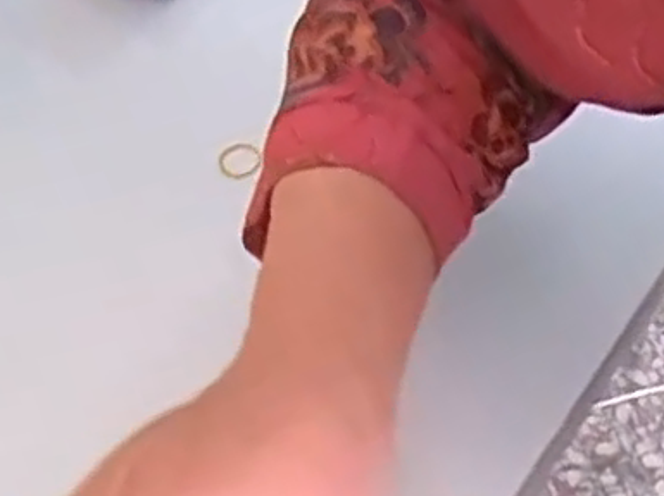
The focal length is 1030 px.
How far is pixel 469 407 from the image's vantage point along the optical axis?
1.231 feet

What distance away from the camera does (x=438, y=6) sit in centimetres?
33.6

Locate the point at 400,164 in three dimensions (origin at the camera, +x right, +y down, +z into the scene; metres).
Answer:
(0.020, -0.025, 0.303)

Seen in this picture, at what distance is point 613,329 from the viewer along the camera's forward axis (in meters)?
0.421

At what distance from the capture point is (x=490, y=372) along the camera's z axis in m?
0.383

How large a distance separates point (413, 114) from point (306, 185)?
4.7 cm

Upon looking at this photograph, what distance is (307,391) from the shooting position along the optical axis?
206mm

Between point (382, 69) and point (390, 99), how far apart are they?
13mm

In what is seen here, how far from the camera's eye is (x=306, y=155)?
30.0 centimetres

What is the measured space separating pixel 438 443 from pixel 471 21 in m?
0.148

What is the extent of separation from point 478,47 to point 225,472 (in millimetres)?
202

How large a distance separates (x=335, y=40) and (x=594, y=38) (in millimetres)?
85

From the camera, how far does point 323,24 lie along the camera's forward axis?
341mm

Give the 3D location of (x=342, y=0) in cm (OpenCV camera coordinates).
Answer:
(0.3, -8.4, 34.6)

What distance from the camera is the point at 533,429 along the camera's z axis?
0.397 metres

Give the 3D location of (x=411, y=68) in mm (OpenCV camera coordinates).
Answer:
(25, -58, 326)

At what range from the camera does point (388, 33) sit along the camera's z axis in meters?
0.332
